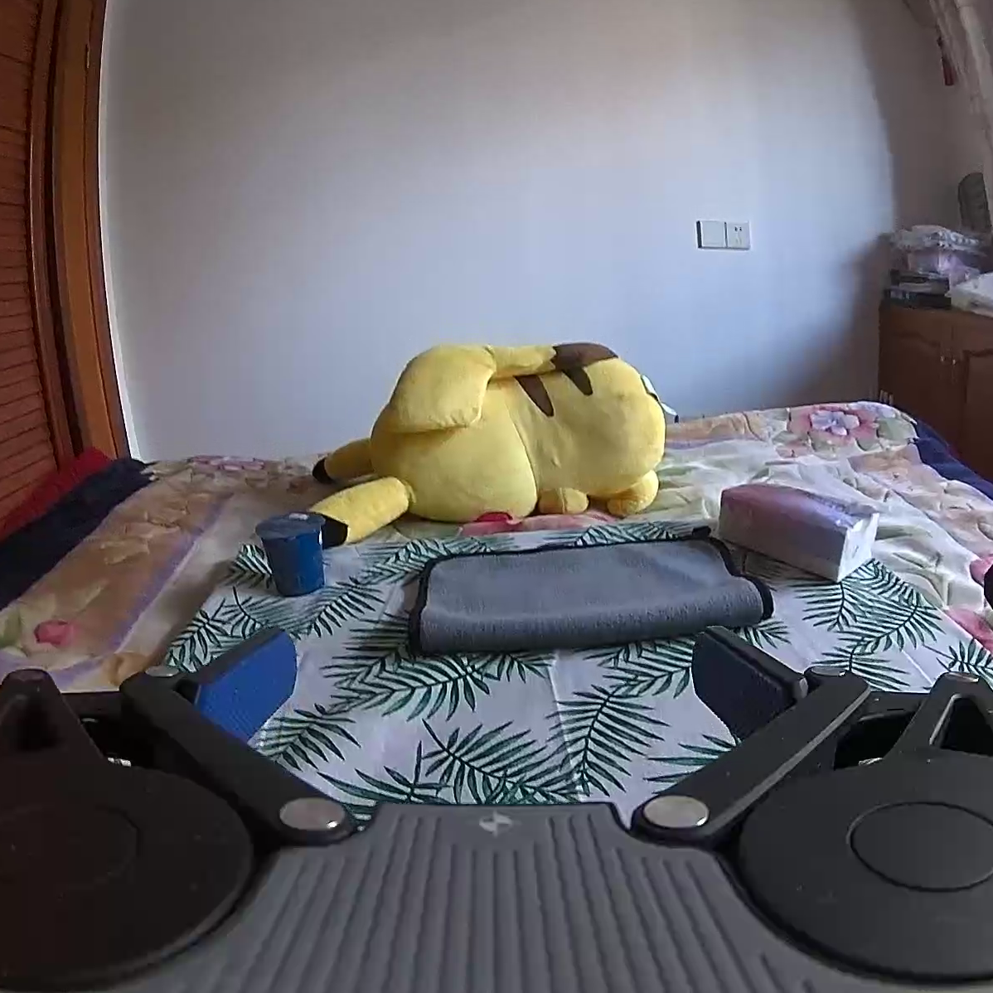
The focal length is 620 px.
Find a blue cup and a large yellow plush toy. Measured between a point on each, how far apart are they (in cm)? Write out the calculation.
Blue cup: pixel (292, 538), depth ~ 51.6 cm
Large yellow plush toy: pixel (481, 429), depth ~ 70.8 cm
Difference across the image ~ 19.4 cm
Depth difference = 70.8 - 51.6 = 19.2 cm
Distance = sqrt(difference across the image**2 + depth difference**2) = sqrt(19.4**2 + 19.2**2) = 27.3 cm
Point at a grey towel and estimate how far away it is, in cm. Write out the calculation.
Position in the image: (609, 594)
Edge pixels: (416, 608), (761, 584)
Size in the image = sqrt((761 - 416)**2 + (608 - 584)**2) = 346 px
Actual size ~ 27.1 cm
Depth = focal length * actual size / size in the image = 620 * 27.1 / 346 = 48.6 cm
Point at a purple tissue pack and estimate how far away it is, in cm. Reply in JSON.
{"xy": [821, 535], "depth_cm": 49.7}
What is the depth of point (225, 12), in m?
1.283
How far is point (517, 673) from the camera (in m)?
0.415
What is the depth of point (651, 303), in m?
1.622
